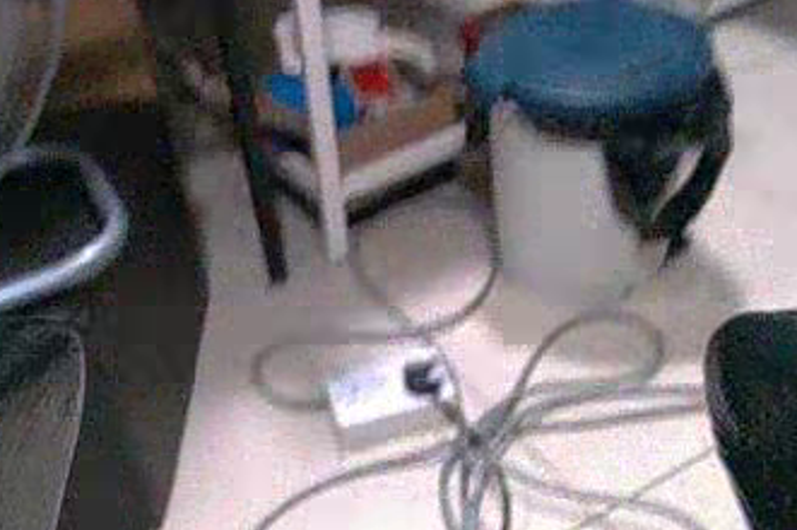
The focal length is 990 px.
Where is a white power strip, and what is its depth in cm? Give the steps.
Pixel: (384, 401)
Endpoints: (333, 413), (452, 382)
Apparent span = √((452 − 333)² + (413 − 382)²) = 123 px
Physical span ≈ 13.4 cm
Depth = focal length × physical span / apparent span = 990 × 13.4 / 123 = 107.9 cm
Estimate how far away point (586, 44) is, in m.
1.02
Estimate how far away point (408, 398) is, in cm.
103.5
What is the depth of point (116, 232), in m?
0.82
